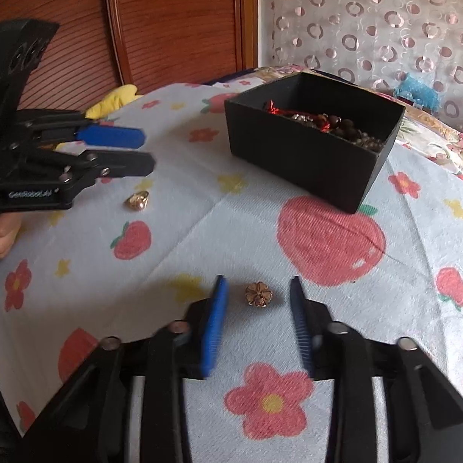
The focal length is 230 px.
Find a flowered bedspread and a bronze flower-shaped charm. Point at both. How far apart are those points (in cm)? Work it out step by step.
Flowered bedspread: at (430, 263), depth ≈ 13.7 cm
Bronze flower-shaped charm: at (258, 294), depth ≈ 12.7 cm
Difference in the image plane ≈ 12.8 cm
Depth difference = 13.7 - 12.7 = 1.0 cm
Distance = sqrt(difference in the image plane^2 + depth difference^2) = sqrt(12.8^2 + 1.0^2) = 12.8 cm
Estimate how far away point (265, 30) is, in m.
1.633
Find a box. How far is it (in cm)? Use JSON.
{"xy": [338, 171], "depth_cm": 14.8}
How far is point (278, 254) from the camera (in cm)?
14.8
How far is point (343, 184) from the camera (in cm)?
15.2
